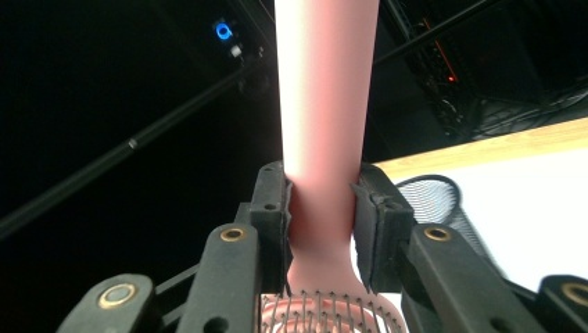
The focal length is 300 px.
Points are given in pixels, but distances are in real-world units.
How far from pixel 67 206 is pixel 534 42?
190.6 cm

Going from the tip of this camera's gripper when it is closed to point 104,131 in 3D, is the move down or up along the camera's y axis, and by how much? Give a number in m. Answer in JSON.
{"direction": "up", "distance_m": 0.121}

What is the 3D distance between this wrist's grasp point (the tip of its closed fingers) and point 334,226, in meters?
0.025

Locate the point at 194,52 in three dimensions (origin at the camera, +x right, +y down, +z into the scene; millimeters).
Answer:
(-389, -450, 1185)

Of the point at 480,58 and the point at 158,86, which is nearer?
the point at 158,86

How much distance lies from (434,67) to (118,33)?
58.41 inches

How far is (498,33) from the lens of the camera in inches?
53.30

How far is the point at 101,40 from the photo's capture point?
1018mm

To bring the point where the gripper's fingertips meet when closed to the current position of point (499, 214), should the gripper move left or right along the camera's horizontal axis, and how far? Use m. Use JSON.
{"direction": "right", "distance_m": 0.202}

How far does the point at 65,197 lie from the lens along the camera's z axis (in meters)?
0.858

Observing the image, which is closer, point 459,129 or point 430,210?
point 430,210

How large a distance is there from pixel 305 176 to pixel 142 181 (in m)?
1.007

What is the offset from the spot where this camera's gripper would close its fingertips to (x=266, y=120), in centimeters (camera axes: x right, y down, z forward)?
(-11.7, -19.6, 112.6)

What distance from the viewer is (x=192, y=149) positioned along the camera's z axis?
1.061 meters

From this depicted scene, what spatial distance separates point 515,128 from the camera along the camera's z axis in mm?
1598

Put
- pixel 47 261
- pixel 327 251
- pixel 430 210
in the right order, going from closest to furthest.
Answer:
pixel 327 251 → pixel 430 210 → pixel 47 261

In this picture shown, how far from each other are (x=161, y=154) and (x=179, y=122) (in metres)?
0.129

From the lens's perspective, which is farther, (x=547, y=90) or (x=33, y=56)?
(x=547, y=90)

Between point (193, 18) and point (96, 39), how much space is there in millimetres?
366

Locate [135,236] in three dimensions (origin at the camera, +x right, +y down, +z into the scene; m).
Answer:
(-0.492, 0.219, 0.934)

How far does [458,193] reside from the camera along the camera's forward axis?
218mm

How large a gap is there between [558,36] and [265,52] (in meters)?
1.306

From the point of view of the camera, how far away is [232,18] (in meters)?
1.285

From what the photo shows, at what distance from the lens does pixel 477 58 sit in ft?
4.997

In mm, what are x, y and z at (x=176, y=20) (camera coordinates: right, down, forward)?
(-454, -569, 1167)

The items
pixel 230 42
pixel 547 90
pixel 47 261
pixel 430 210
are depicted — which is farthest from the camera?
pixel 547 90

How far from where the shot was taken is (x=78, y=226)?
0.864 meters
